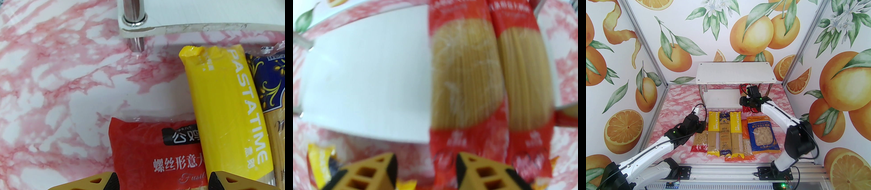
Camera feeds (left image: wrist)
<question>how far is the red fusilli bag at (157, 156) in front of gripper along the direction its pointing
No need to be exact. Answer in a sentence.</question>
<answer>Along the tool axis, the red fusilli bag at (157, 156) sits beyond the tool tip by 6 cm.</answer>
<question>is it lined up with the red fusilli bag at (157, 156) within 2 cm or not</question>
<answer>nope</answer>
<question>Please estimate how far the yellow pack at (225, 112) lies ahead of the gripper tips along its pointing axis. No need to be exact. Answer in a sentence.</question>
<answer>The gripper's remaining advance to be level with the yellow pack at (225, 112) is 8 cm.</answer>
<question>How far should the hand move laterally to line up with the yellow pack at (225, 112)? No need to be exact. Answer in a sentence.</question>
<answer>The arm's lateral step to align the jaws with the yellow pack at (225, 112) is 7 cm right.</answer>
